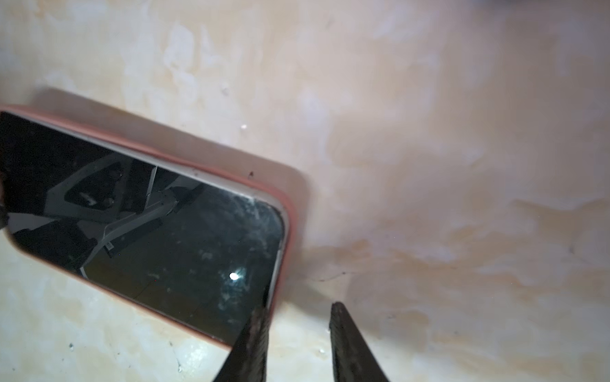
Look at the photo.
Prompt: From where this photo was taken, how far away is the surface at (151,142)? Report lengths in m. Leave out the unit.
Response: 0.106

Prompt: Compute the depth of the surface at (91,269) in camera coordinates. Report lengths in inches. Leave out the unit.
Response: 4.5

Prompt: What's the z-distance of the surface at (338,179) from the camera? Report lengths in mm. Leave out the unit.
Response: 95

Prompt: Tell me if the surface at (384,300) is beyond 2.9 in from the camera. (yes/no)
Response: yes

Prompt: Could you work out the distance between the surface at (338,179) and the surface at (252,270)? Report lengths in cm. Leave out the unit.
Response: 5.1

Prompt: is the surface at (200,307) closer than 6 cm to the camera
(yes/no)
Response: no

